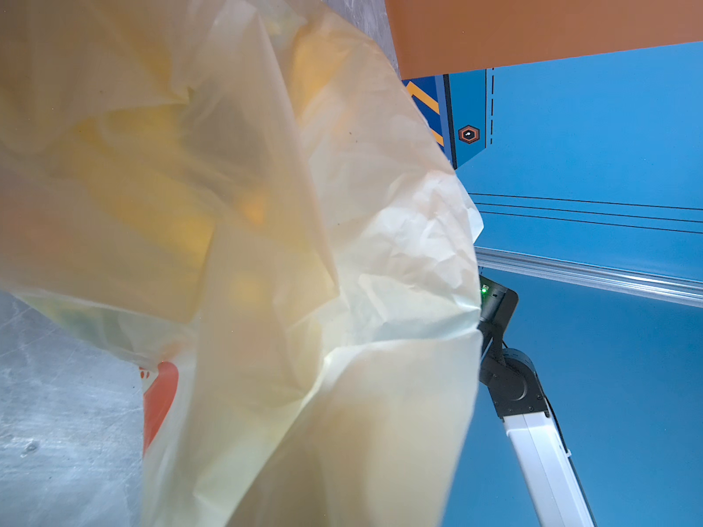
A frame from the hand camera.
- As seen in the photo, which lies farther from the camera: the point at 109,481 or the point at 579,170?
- The point at 579,170.
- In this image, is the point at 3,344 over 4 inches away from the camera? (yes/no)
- Yes.
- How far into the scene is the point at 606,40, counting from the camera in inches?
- 17 inches.
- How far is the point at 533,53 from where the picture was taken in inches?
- 19 inches.
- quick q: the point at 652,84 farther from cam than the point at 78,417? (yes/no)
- Yes.
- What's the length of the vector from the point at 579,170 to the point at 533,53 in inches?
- 11 inches.
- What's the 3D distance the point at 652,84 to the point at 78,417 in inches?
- 31 inches.
